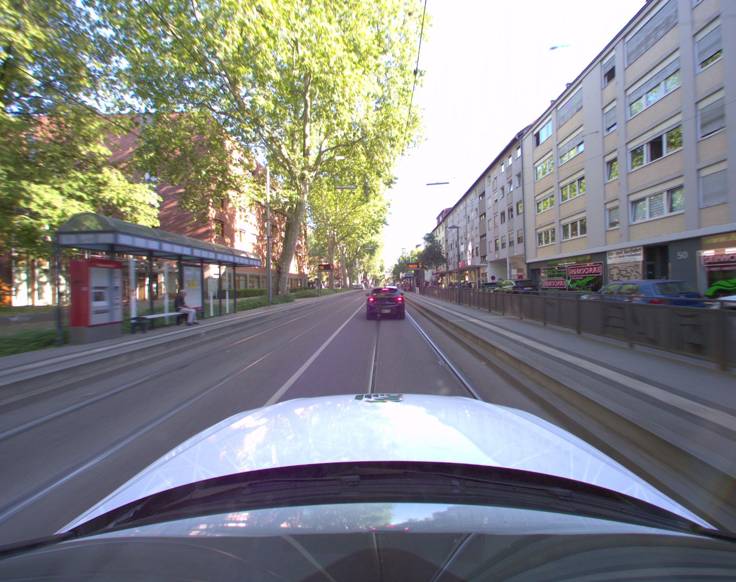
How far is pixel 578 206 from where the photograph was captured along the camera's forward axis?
1954 cm

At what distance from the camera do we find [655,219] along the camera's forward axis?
46.0 feet

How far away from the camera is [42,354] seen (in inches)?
227

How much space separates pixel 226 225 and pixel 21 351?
32.7 metres

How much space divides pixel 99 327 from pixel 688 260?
2151cm

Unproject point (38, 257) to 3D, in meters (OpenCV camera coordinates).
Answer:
(-17.49, -1.79, 16.01)

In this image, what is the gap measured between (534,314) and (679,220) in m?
10.8

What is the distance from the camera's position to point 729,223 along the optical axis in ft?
35.8

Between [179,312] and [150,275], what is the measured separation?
144cm

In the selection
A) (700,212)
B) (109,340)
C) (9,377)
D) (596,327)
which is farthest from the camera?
(700,212)

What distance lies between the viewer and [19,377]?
4.19 meters

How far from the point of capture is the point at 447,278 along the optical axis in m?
62.7

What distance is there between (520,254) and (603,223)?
11.7 metres

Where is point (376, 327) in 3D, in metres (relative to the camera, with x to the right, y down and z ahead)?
(0.30, 1.26, 10.50)

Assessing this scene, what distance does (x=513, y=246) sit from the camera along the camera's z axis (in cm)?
2990

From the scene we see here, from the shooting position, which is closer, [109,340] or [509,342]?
[509,342]

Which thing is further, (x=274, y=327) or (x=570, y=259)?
(x=570, y=259)

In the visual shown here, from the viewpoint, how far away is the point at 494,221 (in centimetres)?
3460

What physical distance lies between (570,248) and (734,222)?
9.91m

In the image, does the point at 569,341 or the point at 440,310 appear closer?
the point at 569,341

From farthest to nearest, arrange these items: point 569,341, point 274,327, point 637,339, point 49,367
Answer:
point 274,327, point 569,341, point 637,339, point 49,367

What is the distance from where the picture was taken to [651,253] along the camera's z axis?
14843mm

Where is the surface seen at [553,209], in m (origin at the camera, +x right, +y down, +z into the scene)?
(14.56, -6.33, 22.52)
